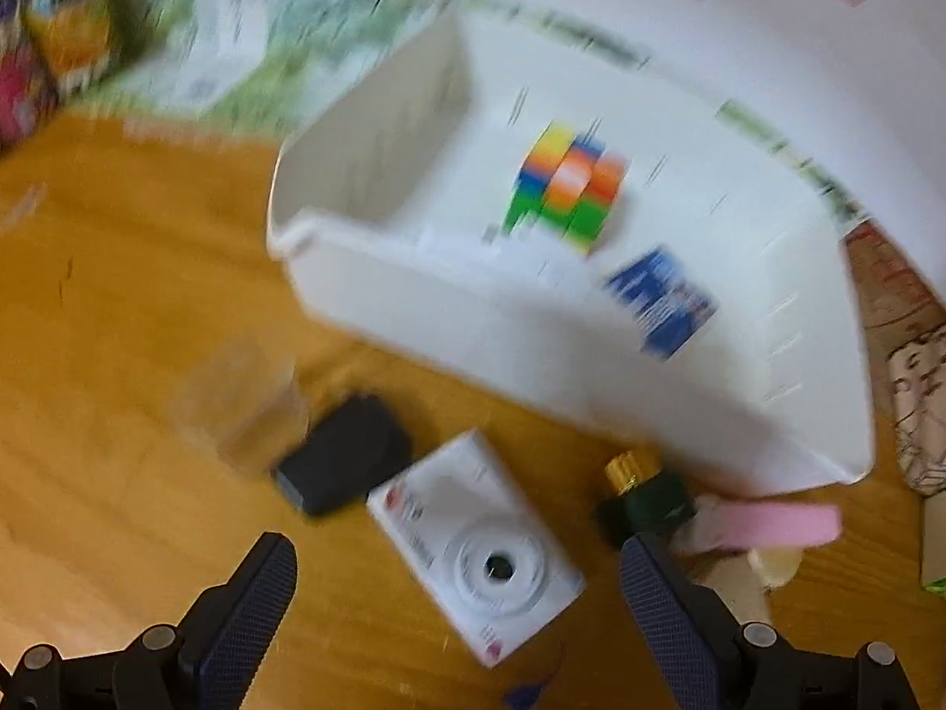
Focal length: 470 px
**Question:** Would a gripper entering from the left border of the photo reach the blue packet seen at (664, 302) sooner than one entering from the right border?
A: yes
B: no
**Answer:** B

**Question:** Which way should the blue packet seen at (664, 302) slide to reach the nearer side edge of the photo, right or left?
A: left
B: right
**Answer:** B

